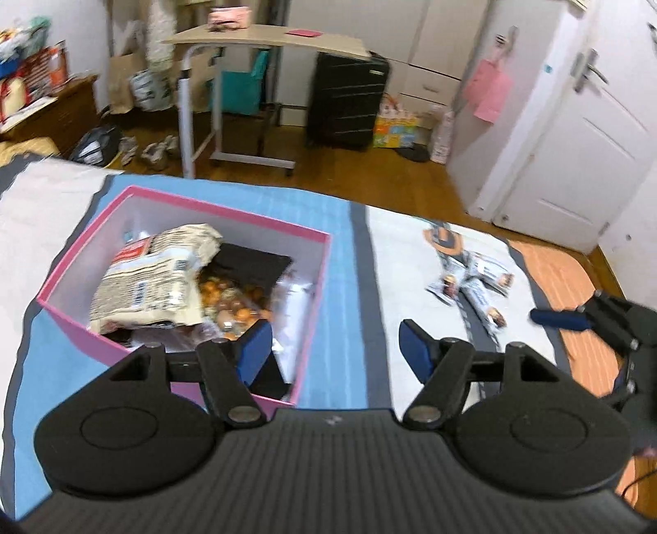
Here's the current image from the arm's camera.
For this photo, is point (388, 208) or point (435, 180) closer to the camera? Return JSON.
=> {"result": "point (388, 208)"}
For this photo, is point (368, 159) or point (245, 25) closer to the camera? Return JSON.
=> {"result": "point (245, 25)"}
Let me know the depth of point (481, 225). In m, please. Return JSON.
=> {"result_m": 1.4}
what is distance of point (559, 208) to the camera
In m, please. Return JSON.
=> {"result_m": 1.3}
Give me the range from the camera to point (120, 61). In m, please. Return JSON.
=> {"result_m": 1.0}
